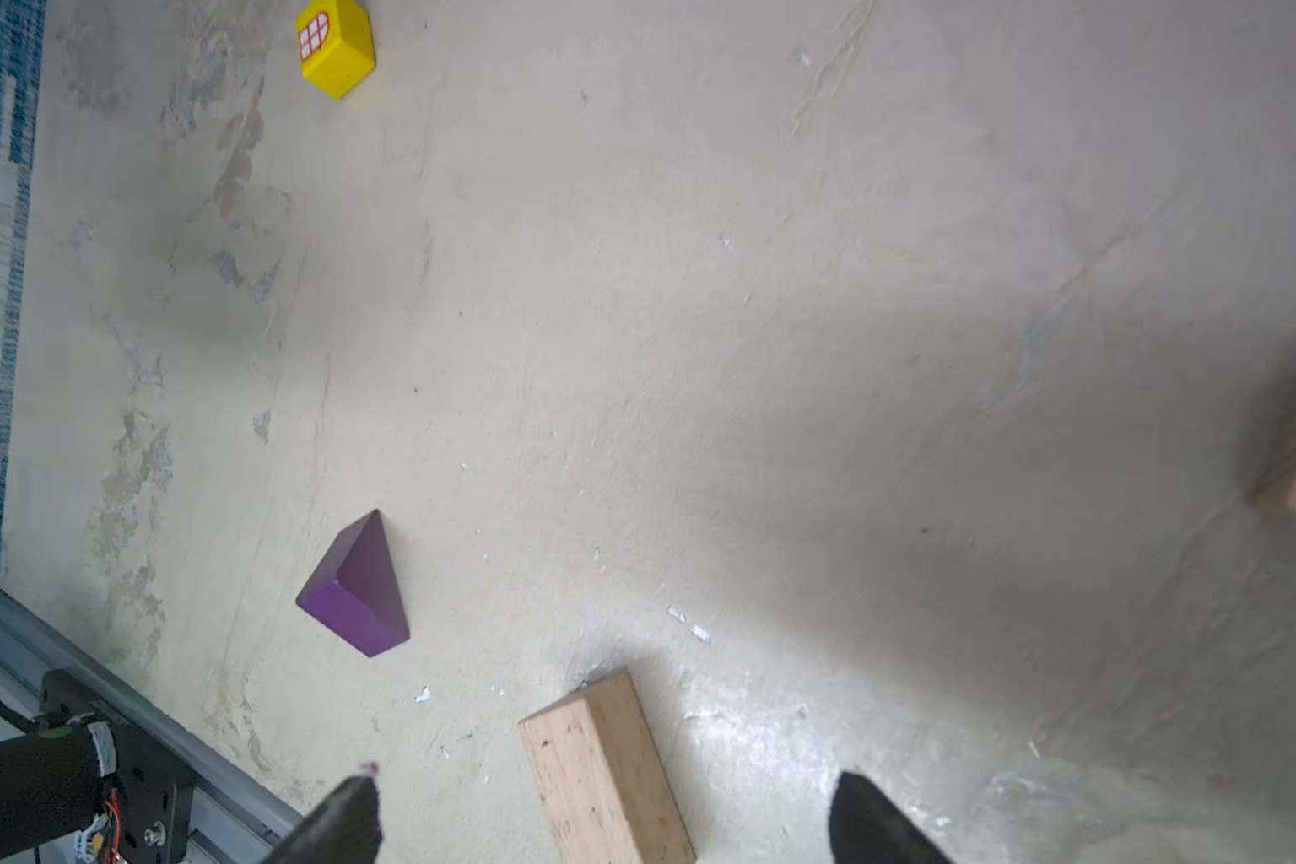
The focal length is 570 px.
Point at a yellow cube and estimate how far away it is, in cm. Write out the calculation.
Position in the image: (335, 28)
Opposite edges: (298, 49), (371, 38)
Size in pixels = sqrt((371 - 298)**2 + (49 - 38)**2) = 74 px
True size ~ 3.3 cm
Depth = focal length * true size / size in pixels = 570 * 3.3 / 74 = 25.4 cm
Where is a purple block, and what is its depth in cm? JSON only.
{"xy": [352, 591], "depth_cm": 23.5}
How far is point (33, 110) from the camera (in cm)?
53.1
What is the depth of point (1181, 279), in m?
0.131
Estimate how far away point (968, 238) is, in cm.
15.2
